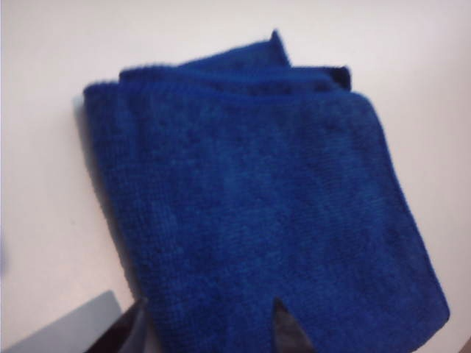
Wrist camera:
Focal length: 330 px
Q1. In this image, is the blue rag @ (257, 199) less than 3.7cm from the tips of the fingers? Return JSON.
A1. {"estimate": false}

